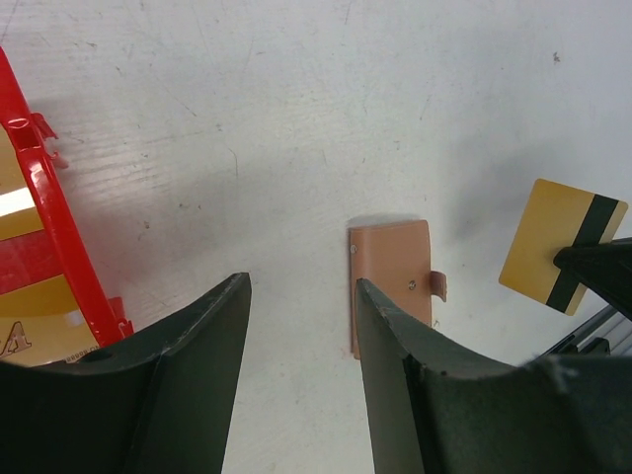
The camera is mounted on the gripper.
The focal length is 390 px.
Between the spot at (x=58, y=452) and the spot at (x=268, y=135), the one closer to the camera is the spot at (x=58, y=452).
Of the pair the spot at (x=217, y=142) and the spot at (x=488, y=100), the one farther out is the spot at (x=488, y=100).
The spot at (x=473, y=106) appears at a camera distance of 14.1 inches.
Taking depth into account, the spot at (x=268, y=135) and the spot at (x=58, y=452) are 9.6 inches apart.
Looking through the camera, the spot at (x=312, y=243) is about 11.5 inches away.
In camera coordinates, the spot at (x=166, y=239) has a depth of 9.6 inches.
The direct distance between the spot at (x=217, y=142) and the spot at (x=488, y=100) works out to 10.5 inches.
